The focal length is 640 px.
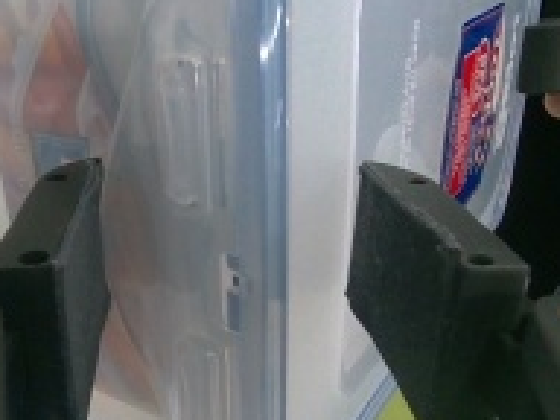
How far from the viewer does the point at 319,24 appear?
0.111m

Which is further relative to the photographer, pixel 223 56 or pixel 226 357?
pixel 226 357

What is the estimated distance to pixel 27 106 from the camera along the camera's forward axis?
148 mm

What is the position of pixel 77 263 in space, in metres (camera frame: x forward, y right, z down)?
(0.089, -0.030, 0.008)

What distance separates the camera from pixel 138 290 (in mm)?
146

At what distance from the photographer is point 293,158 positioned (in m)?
0.113

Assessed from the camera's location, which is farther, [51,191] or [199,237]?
[199,237]

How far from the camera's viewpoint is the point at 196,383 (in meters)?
0.144

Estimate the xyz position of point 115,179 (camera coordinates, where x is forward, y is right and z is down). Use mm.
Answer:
(134, -36, -7)

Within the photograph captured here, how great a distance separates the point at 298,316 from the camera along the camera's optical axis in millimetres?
133

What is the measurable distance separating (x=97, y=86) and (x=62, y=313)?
64mm

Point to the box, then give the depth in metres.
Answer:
[272,97], 0.102 metres

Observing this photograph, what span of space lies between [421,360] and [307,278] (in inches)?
1.62

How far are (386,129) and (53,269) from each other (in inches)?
4.24

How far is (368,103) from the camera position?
149mm

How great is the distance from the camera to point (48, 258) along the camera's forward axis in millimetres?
80

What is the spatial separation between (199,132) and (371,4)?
5.2cm

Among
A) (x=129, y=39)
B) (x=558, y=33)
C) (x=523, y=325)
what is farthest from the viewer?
(x=558, y=33)
